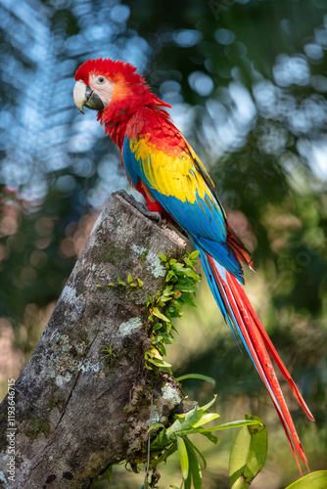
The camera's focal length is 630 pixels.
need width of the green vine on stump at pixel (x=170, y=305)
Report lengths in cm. 7.4 cm
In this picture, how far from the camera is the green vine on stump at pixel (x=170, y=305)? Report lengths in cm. 100.1 cm
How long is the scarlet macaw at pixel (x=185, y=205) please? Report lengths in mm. 884 mm
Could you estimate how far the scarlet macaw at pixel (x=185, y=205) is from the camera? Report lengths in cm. 120.7 cm
